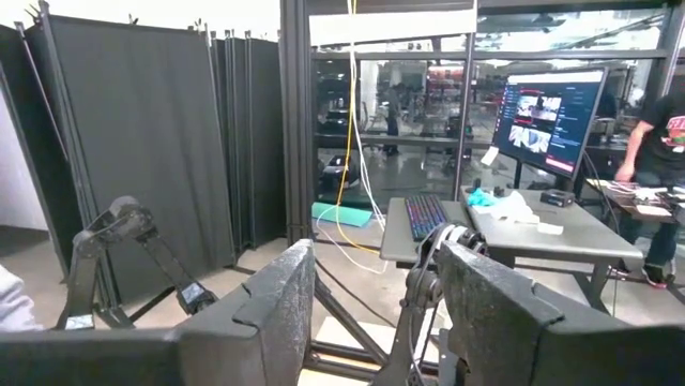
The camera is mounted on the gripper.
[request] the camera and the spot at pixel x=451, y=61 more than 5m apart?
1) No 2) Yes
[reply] 1
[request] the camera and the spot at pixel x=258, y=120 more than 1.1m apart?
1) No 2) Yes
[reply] 2
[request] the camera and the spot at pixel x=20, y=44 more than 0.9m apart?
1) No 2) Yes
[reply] 2
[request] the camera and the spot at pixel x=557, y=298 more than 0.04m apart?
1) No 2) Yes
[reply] 2
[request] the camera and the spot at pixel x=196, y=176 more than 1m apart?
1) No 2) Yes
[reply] 2
